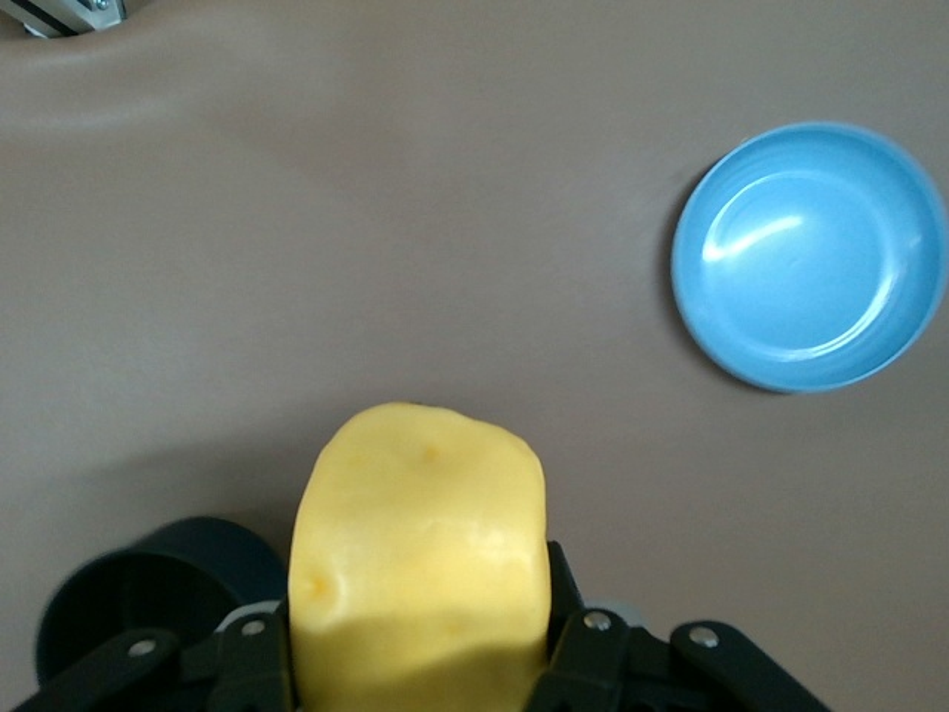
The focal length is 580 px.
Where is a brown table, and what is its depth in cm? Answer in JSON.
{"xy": [371, 223], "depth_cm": 46.3}
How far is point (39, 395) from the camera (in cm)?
48.9
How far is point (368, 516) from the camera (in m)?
0.111
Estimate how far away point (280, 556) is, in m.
0.485
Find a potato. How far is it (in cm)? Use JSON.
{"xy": [418, 556], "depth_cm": 10.8}
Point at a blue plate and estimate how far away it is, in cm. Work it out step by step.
Pixel: (808, 255)
Edges: (809, 123), (809, 392)
Apparent span = 392 - 123 = 269 px
True span: about 19.9 cm
Distance from the camera = focal length * true span / apparent span = 580 * 19.9 / 269 = 42.9 cm
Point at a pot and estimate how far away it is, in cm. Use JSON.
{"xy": [150, 594], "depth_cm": 49.4}
